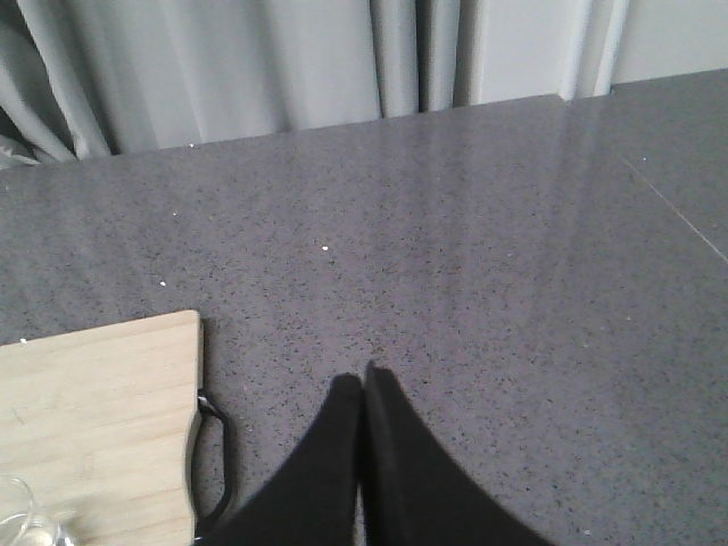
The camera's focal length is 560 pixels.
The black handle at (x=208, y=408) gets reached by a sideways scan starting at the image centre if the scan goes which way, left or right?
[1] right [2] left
2
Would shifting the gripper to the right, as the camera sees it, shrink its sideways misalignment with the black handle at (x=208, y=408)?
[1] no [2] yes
1
